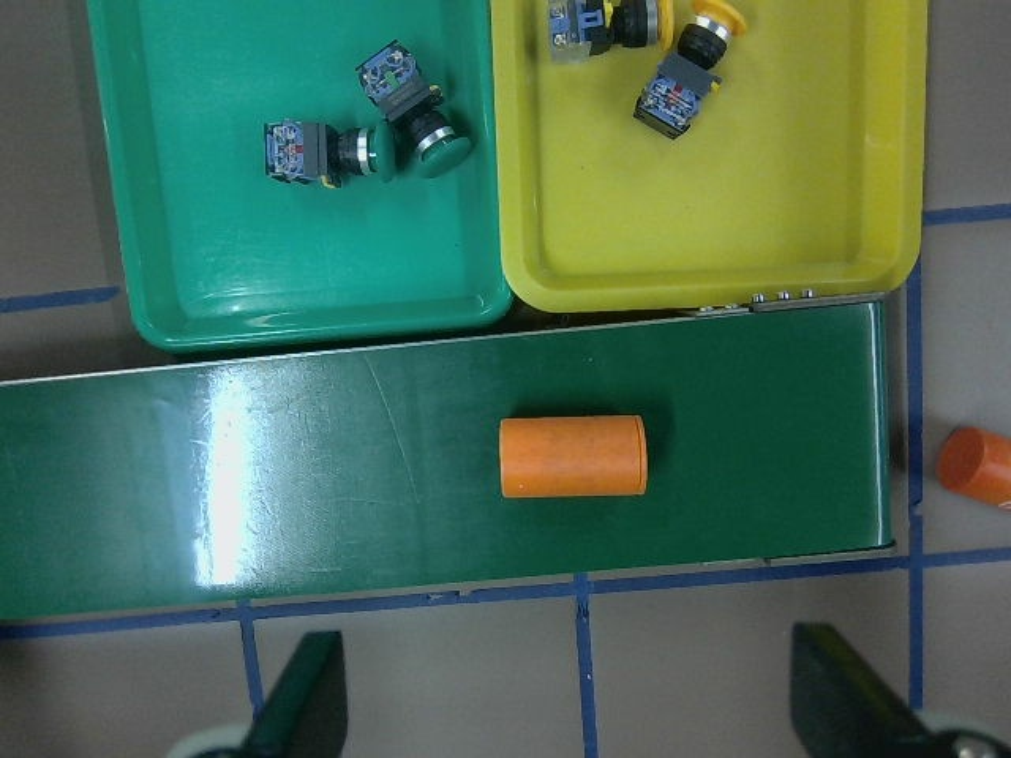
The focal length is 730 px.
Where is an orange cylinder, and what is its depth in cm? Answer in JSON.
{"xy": [577, 457], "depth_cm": 41.1}
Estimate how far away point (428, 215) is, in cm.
49.4
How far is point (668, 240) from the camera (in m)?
0.491
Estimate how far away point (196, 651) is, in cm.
53.7
